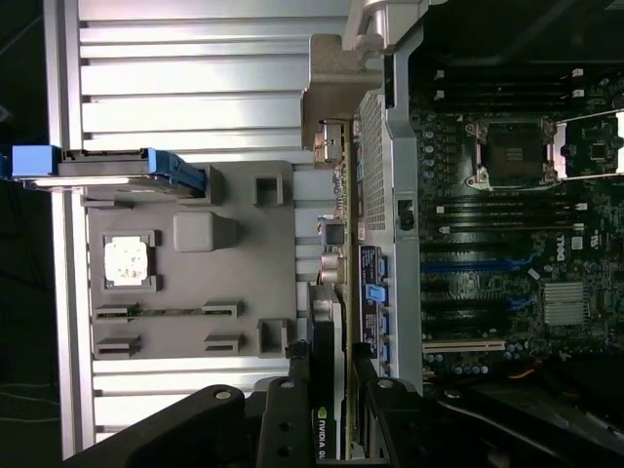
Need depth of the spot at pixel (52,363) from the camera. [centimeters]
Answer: 123.4 centimeters
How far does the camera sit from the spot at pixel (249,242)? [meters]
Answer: 0.412 meters
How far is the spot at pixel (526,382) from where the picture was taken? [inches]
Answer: 14.6 inches
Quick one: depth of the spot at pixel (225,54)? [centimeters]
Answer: 41.2 centimeters
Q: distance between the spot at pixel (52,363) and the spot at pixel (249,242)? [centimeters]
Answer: 119.9 centimeters
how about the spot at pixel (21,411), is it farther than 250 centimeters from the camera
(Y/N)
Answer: N
